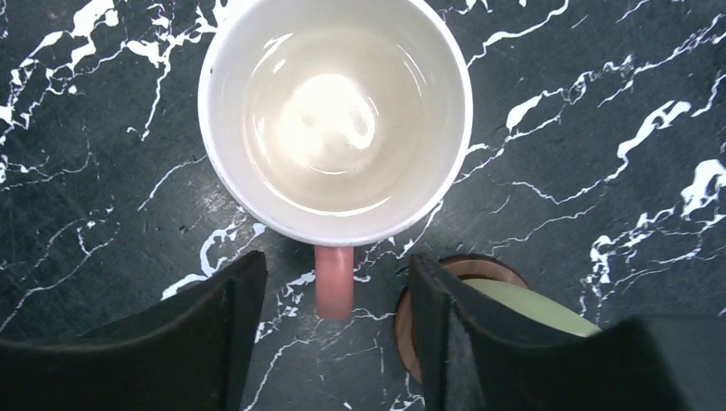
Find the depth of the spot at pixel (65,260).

roughly 0.222 m

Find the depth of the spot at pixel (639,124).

roughly 0.244 m

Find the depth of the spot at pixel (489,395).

roughly 0.069 m

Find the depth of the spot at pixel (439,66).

roughly 0.127 m

